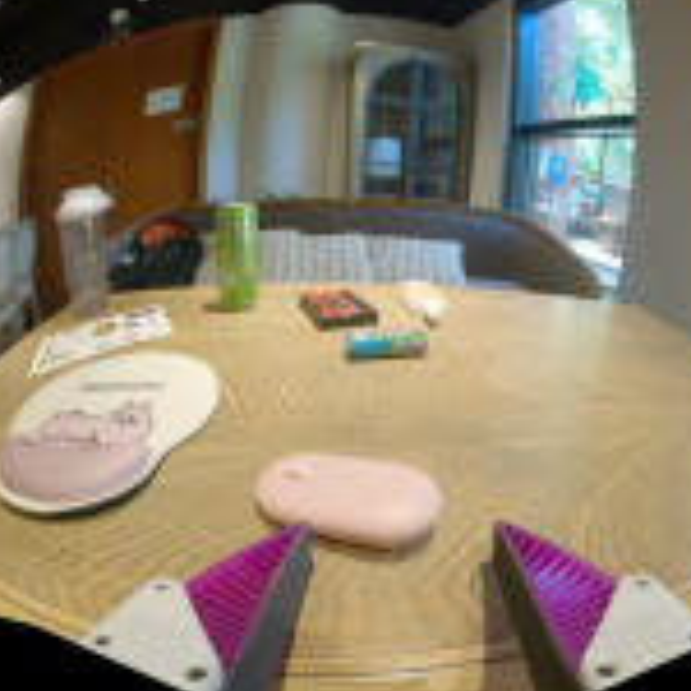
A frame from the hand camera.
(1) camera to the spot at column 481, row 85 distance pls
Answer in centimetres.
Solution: 219.9
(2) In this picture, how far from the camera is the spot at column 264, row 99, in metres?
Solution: 2.481
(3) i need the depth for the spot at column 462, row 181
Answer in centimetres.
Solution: 256.1
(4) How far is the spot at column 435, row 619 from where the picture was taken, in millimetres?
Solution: 151
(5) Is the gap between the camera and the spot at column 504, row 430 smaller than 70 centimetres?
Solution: Yes.
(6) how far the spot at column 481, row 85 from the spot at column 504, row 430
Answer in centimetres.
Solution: 276.5
